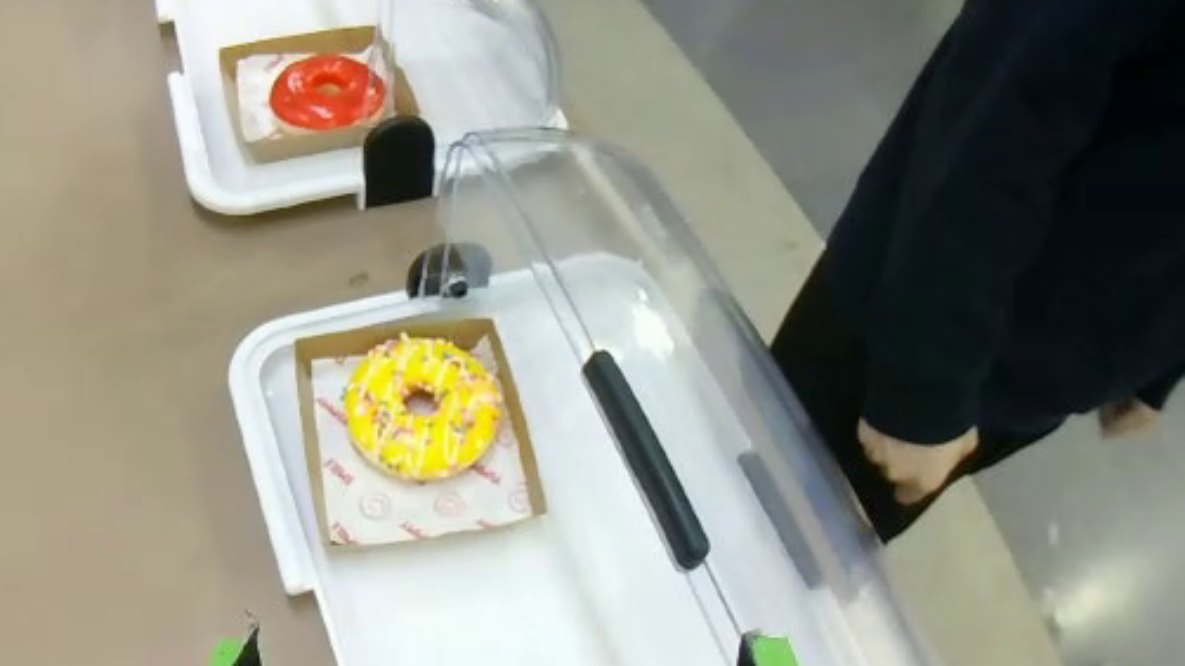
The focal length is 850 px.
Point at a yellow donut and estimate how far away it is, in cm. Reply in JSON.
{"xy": [416, 447], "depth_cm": 49.6}
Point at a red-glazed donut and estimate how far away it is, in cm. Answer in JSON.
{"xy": [326, 93], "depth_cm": 64.2}
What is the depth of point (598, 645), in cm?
47.3
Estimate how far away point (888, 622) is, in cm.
32.9
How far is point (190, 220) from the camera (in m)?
0.605
